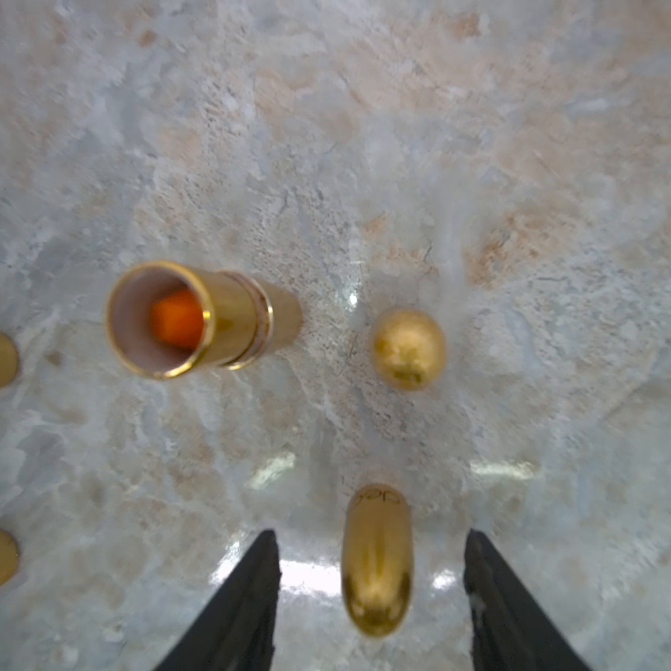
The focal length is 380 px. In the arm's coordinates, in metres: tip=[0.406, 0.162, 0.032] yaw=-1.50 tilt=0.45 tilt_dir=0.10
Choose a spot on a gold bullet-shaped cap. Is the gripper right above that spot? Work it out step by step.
Gold bullet-shaped cap: pixel (376, 557)
Going straight down, the gripper lands at: (379, 550)
Offset right in the image ≈ -0.001 m
Offset up in the image ≈ 0.005 m
Image right, in the arm's axes = (cos(yaw), sin(yaw)) = (cos(-1.50), sin(-1.50)) = (0.071, -0.997)
Image up, in the arm's axes = (-sin(yaw), cos(yaw)) = (0.997, 0.071)
Move = offset right * image right + offset up * image up = -0.001 * (0.071, -0.997) + 0.005 * (0.997, 0.071) = (0.005, 0.001) m
Goal = tip + move = (0.406, 0.162) + (0.005, 0.001) = (0.411, 0.163) m
Distance to move = sqrt(0.005^2 + 0.001^2) = 0.005 m
Lined up (within 0.02 m)? 0.005 < 0.02, so yes
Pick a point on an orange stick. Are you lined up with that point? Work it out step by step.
Orange stick: pixel (188, 319)
Going straight down, the gripper lands at: (379, 550)
Offset right in the image ≈ -0.029 m
Offset up in the image ≈ 0.053 m
Image right, in the arm's axes = (cos(yaw), sin(yaw)) = (cos(-1.50), sin(-1.50)) = (0.071, -0.997)
Image up, in the arm's axes = (-sin(yaw), cos(yaw)) = (0.997, 0.071)
Move = offset right * image right + offset up * image up = -0.029 * (0.071, -0.997) + 0.053 * (0.997, 0.071) = (0.051, 0.033) m
Goal = tip + move = (0.406, 0.162) + (0.051, 0.033) = (0.457, 0.195) m
Distance to move = sqrt(0.051^2 + 0.033^2) = 0.061 m
Lined up (within 0.02 m)? 0.061 >= 0.02, so no
